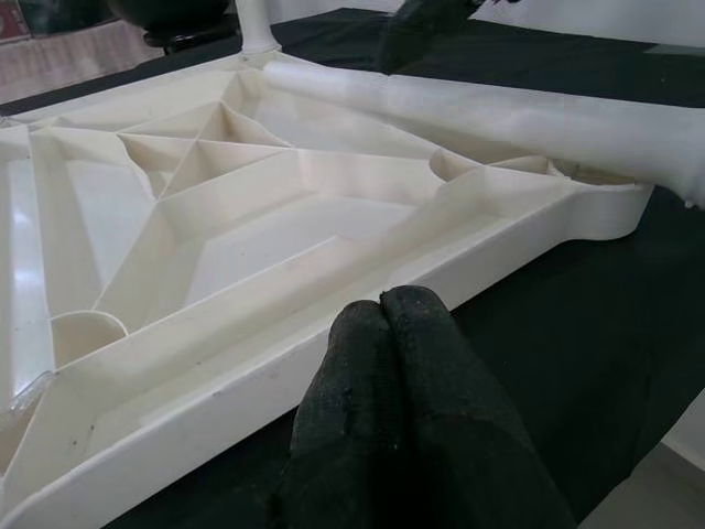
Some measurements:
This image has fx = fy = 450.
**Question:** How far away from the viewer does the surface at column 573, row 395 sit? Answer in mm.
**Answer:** About 178 millimeters from the camera.

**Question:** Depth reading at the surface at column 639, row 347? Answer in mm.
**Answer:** 192 millimeters, roughly.

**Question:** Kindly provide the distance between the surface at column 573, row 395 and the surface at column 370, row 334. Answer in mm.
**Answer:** About 138 millimeters apart.

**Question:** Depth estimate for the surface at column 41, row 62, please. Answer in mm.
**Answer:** About 1088 millimeters.

